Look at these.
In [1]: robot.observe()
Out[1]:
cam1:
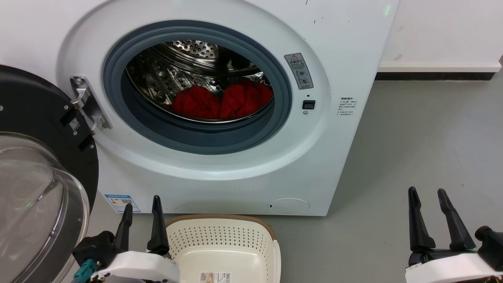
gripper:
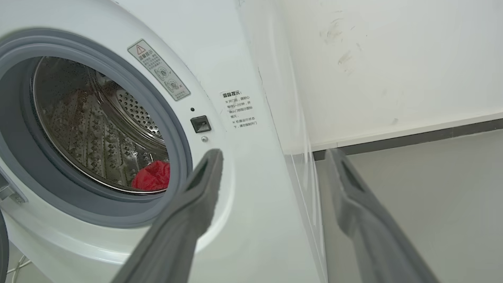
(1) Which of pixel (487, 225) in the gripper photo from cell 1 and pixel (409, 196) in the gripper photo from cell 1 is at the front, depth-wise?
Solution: pixel (487, 225) in the gripper photo from cell 1
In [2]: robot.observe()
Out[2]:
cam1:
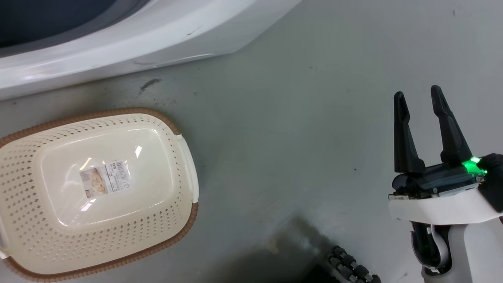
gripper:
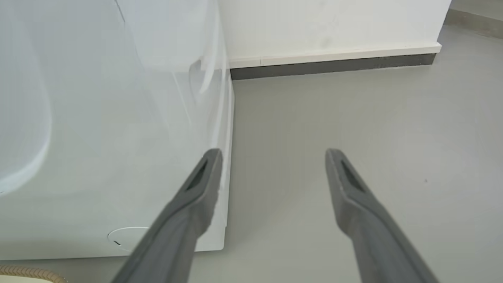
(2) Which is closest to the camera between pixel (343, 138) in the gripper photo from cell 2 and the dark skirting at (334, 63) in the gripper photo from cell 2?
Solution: pixel (343, 138) in the gripper photo from cell 2
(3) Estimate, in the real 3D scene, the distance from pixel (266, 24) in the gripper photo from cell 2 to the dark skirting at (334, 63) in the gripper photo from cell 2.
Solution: 257 mm
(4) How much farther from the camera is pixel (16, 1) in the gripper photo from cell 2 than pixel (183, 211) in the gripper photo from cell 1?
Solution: 88 mm
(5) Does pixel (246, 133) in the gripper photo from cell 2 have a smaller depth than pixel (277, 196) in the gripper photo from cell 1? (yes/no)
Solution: no
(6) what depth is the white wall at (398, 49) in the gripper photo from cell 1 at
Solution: 776 mm
